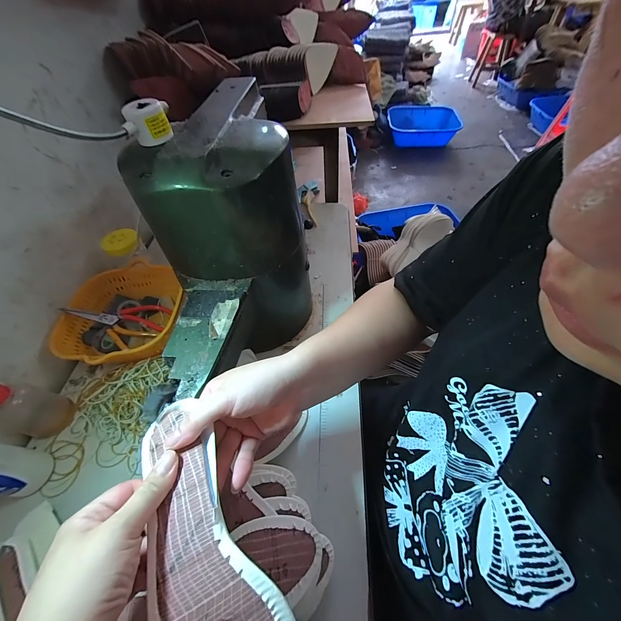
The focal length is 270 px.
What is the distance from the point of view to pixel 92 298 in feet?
1.724

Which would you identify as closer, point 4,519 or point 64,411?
point 4,519

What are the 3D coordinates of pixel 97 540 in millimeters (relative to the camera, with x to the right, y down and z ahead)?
(-129, 140, 166)

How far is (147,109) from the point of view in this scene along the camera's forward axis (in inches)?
11.12

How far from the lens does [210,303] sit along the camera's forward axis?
1.130 feet

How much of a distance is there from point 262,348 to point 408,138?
232.5 centimetres

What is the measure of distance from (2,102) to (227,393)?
578 millimetres

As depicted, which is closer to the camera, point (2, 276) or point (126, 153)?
point (126, 153)

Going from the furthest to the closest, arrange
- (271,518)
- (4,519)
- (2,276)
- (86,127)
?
1. (86,127)
2. (2,276)
3. (4,519)
4. (271,518)

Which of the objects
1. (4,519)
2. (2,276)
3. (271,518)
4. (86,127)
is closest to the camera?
(271,518)

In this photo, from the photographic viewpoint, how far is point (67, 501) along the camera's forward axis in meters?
0.369

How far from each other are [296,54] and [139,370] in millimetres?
801

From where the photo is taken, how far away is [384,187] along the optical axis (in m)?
1.969

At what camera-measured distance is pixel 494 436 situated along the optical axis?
0.651 ft

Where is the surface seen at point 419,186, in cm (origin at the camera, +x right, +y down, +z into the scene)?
(78.4, -88.8, 196.0)

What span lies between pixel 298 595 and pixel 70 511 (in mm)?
326

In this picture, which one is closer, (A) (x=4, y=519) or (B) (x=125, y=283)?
(A) (x=4, y=519)

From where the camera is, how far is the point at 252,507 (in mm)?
298

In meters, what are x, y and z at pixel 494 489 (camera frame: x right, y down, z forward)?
(0.117, 0.113, 0.174)

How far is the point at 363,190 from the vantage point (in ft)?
6.604

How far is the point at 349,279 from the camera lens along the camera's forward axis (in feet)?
2.013

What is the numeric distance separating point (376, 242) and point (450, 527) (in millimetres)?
1045

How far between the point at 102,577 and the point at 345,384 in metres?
0.225
